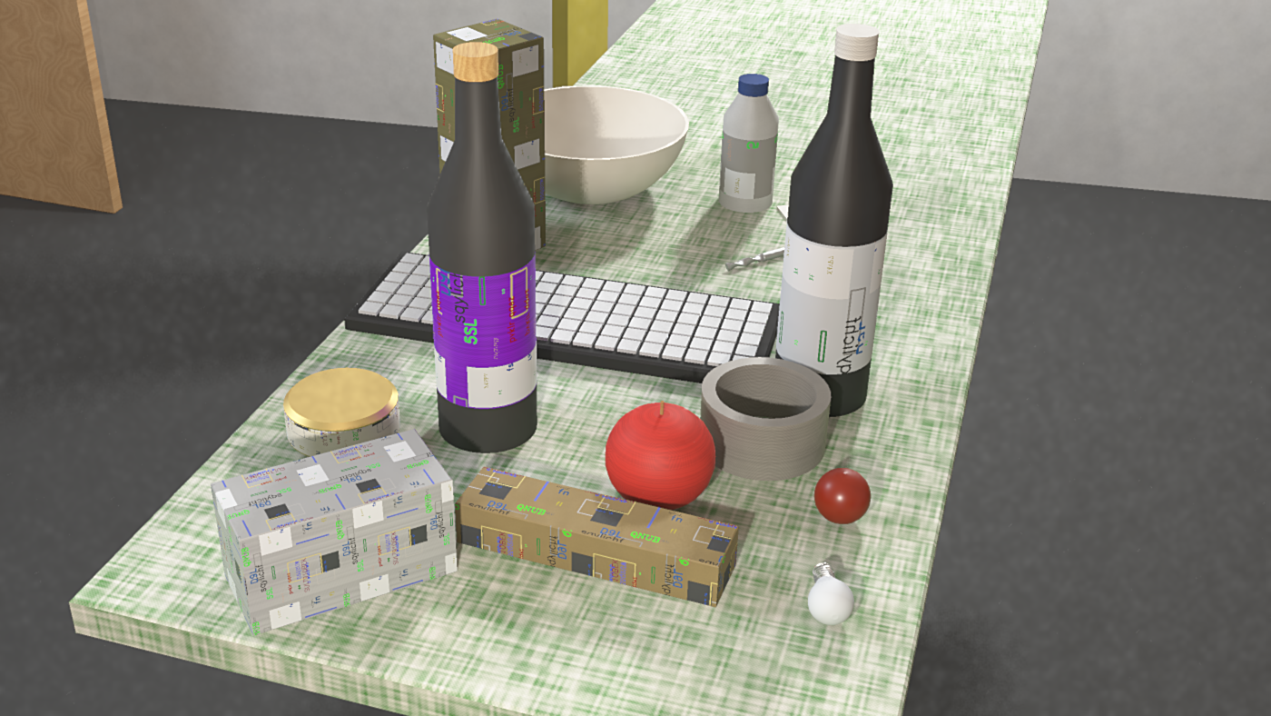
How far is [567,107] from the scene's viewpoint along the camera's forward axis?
1556 mm

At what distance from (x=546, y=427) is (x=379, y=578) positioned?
0.224 m

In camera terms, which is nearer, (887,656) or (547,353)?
(887,656)

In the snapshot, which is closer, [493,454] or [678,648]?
[678,648]

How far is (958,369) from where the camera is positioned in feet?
3.986

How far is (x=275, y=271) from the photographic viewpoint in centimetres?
310.8

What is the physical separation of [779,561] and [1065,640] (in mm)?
1328

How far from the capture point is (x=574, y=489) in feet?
3.282

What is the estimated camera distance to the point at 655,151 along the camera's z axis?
4.621ft

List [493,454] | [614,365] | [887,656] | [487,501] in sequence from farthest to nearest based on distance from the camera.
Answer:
1. [614,365]
2. [493,454]
3. [487,501]
4. [887,656]

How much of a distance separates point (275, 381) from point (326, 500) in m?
1.883

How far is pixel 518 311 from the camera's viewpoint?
41.13 inches

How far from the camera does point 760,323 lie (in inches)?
48.86

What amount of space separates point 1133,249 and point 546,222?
2224mm

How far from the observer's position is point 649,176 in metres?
1.430

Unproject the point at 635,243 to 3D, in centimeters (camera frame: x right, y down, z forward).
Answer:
(0.0, -11.1, 140.1)

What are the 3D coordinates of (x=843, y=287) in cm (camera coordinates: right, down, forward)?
(15.6, -5.3, 108.8)
